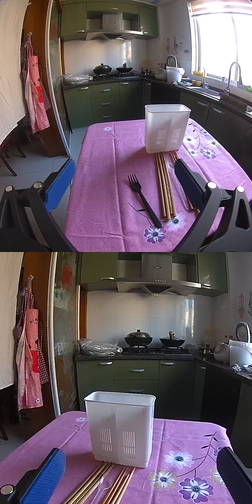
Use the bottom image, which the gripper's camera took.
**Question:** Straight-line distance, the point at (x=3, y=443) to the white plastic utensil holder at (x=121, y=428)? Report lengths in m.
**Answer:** About 1.934 m

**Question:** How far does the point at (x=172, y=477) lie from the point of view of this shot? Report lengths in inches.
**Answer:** About 13.7 in

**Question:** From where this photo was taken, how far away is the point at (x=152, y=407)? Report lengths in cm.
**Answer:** About 35.6 cm

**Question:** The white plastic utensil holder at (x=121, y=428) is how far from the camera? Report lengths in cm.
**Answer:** About 37.2 cm

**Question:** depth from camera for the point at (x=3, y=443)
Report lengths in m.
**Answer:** About 1.630 m

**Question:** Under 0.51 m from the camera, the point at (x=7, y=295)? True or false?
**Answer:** False

